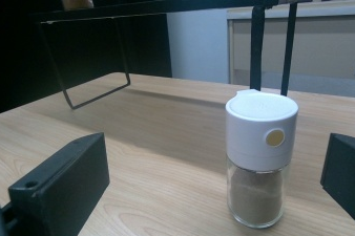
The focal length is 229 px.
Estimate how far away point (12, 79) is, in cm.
109.4
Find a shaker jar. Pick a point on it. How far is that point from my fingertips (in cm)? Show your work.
Where the fingertips would meet: at (212, 139), depth ≈ 11.2 cm
Shaker jar: at (260, 159), depth ≈ 22.8 cm
Forward = object depth - fingertip depth = 22.8 - 11.2 = 11.6 cm
Right of the fingertips ≈ 5.7 cm
Down from the fingertips ≈ 2.8 cm
Distance = √(forward² + right² + down²) = √(11.6² + 5.7² + 2.8²) = 13.2 cm
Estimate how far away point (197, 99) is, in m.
0.697
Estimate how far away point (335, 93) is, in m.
1.658
